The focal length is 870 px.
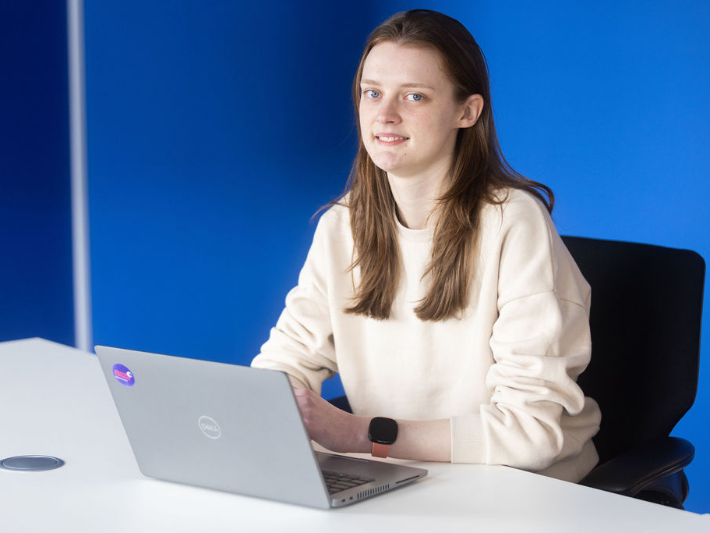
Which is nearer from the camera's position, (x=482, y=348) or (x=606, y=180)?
(x=482, y=348)

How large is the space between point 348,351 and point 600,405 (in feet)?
1.73

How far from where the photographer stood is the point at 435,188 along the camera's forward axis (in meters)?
1.63

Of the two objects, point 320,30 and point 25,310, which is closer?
point 25,310

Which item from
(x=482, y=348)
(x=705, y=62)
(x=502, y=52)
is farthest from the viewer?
(x=502, y=52)

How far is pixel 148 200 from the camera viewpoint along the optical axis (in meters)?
3.39

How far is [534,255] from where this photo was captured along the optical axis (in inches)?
59.0

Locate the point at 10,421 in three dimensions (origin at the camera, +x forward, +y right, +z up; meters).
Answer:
(1.48, -0.58, -0.26)

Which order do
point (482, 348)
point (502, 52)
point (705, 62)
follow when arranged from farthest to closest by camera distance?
point (502, 52), point (705, 62), point (482, 348)

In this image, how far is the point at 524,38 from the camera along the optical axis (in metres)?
3.35

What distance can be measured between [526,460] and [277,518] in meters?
0.45

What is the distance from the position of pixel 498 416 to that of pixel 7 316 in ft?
7.55

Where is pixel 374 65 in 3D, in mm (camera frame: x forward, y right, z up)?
(1593, 36, 365)

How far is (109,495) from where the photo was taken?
3.77 ft

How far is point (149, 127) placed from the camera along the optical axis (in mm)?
3367

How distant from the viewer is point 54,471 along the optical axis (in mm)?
1236

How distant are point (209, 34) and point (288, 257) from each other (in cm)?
102

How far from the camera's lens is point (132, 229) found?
11.0 ft

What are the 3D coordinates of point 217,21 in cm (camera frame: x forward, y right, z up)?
(355, -56, 99)

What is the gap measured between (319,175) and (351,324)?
2395mm

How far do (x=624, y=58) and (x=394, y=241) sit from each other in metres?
1.77

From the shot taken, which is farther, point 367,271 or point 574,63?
point 574,63

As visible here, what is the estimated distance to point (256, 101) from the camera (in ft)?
12.3
